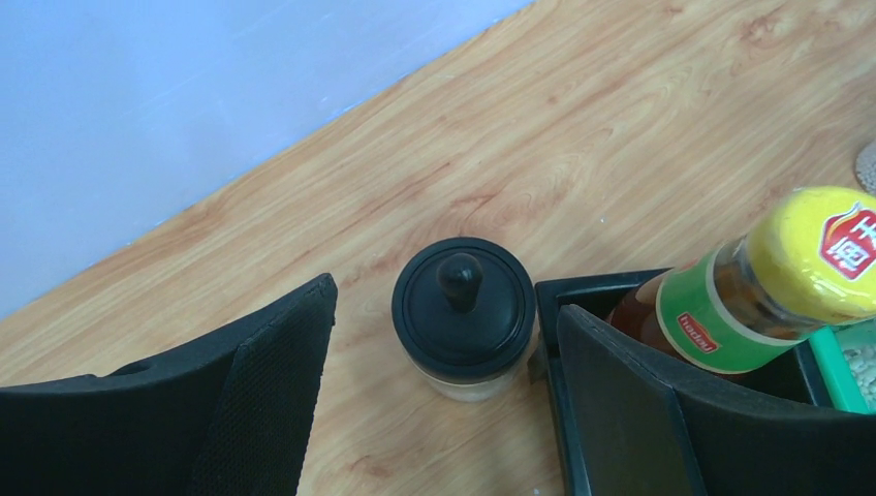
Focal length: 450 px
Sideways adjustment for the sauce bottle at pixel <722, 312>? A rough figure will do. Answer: Right: 8 centimeters
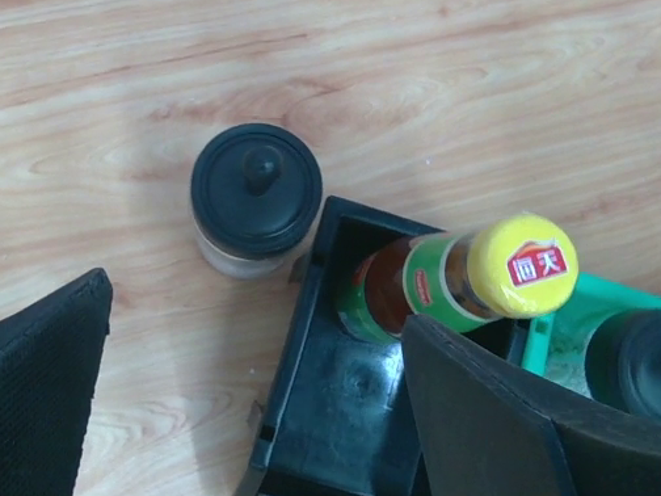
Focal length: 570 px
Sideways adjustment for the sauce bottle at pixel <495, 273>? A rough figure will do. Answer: Right: 8 centimeters
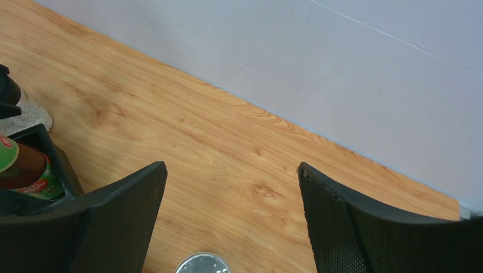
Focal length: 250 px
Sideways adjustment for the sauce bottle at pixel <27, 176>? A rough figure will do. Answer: Left: 24 centimeters
